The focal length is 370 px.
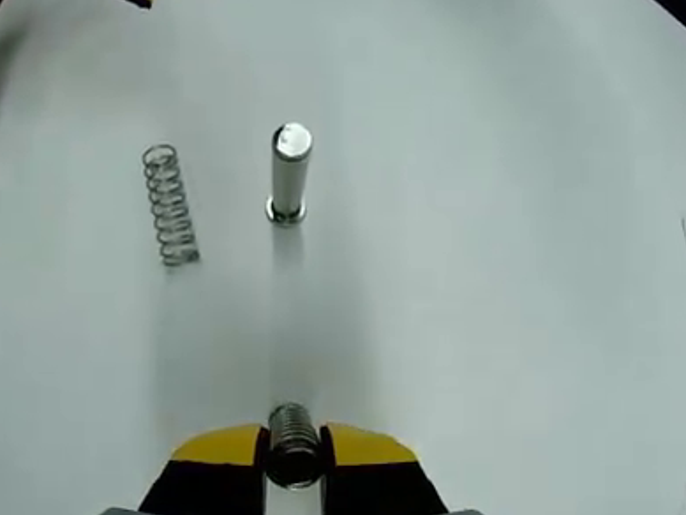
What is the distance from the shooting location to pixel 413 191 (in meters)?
0.170

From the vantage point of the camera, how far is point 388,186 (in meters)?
0.169

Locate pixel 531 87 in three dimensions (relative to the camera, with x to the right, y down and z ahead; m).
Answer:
(0.131, -0.112, 0.211)

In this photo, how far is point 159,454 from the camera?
0.122 meters

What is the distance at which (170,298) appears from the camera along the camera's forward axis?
138 mm

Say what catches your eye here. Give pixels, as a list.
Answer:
- upright spring [293,443]

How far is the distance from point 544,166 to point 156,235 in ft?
0.684

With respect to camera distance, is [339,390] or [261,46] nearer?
[339,390]

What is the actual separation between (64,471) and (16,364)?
54 mm

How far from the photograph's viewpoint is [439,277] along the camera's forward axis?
163mm

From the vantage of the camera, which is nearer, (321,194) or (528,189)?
(321,194)

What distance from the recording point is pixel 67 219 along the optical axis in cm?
13.6

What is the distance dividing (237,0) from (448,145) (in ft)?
0.498

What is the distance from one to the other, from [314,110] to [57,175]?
5.15 inches

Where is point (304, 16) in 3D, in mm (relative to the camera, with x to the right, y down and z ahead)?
(-17, -142, 188)

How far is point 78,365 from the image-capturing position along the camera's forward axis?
123 mm

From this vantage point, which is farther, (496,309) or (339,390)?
(496,309)

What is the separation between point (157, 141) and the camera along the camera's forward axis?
153mm
